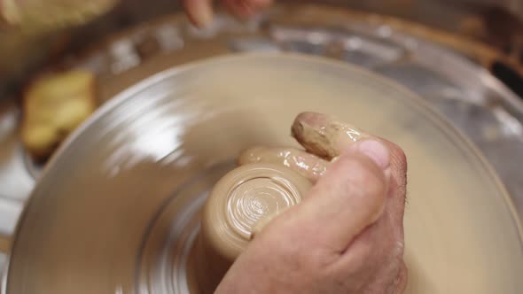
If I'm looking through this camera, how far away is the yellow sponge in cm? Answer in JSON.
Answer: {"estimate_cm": 38.8}
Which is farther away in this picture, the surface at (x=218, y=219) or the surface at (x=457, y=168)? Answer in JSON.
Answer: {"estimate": "surface at (x=457, y=168)"}
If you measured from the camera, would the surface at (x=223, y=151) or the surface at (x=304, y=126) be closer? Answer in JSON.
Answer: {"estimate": "surface at (x=304, y=126)"}
